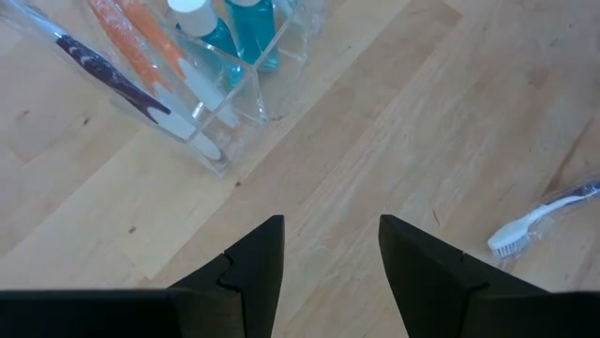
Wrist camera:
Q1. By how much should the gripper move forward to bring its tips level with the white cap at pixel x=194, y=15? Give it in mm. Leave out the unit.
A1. 90

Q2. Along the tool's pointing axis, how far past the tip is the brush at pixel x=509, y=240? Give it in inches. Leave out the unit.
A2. 3.6

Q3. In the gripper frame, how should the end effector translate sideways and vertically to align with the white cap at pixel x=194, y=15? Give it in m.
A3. left by 0.070; up by 0.080

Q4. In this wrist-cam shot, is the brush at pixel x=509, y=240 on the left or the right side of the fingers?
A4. right

